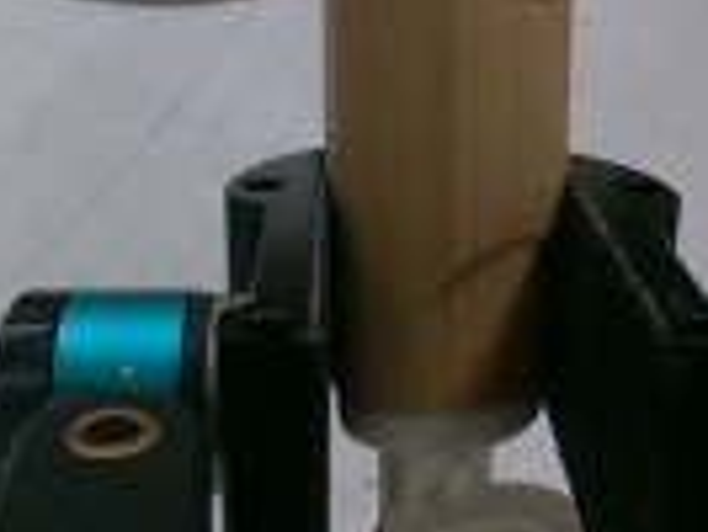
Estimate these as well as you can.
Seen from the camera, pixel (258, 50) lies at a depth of 28.9 cm.
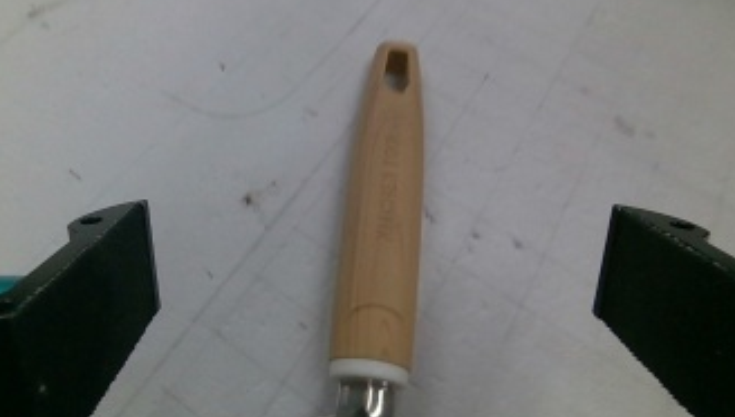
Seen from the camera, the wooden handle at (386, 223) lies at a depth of 13.8 cm.
